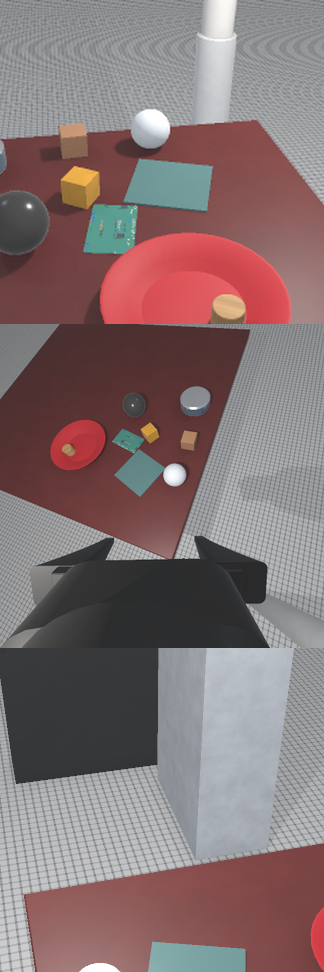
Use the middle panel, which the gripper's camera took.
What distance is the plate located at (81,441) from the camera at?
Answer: 59 cm
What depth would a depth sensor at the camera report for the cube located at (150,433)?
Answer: 52 cm
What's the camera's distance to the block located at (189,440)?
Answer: 49 cm
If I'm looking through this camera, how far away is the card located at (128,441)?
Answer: 56 cm
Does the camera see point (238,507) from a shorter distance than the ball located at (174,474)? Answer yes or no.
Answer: no
